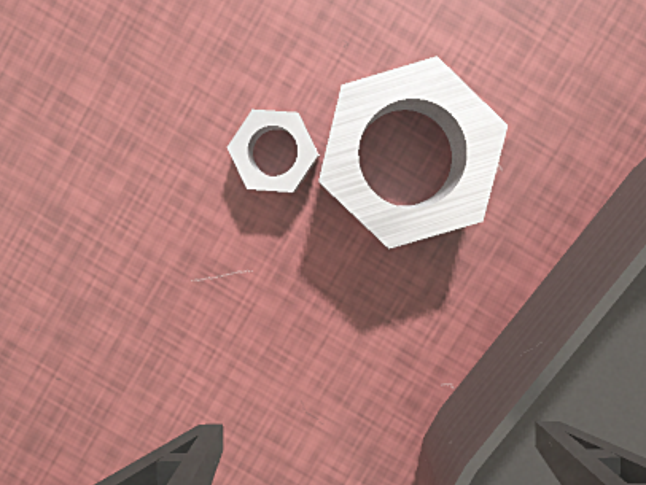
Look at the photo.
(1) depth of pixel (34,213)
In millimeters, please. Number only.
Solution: 170
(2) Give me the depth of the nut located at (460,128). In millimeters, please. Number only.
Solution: 146
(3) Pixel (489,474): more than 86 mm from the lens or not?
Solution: yes
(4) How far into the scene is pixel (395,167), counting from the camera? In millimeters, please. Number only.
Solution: 166
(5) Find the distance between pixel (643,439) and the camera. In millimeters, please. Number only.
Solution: 167
